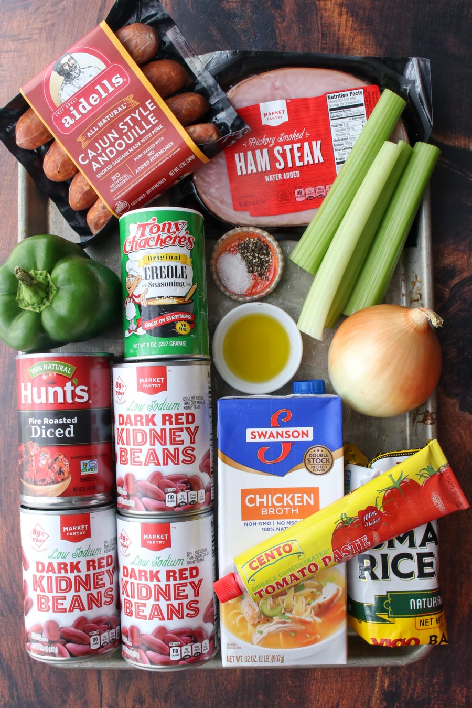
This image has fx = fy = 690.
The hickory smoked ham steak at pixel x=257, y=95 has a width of 11 centimeters.
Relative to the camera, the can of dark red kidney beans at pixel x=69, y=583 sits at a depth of 48 centimeters.
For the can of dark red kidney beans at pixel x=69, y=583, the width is 7 centimeters.
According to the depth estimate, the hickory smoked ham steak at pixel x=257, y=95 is 54 centimeters from the camera.
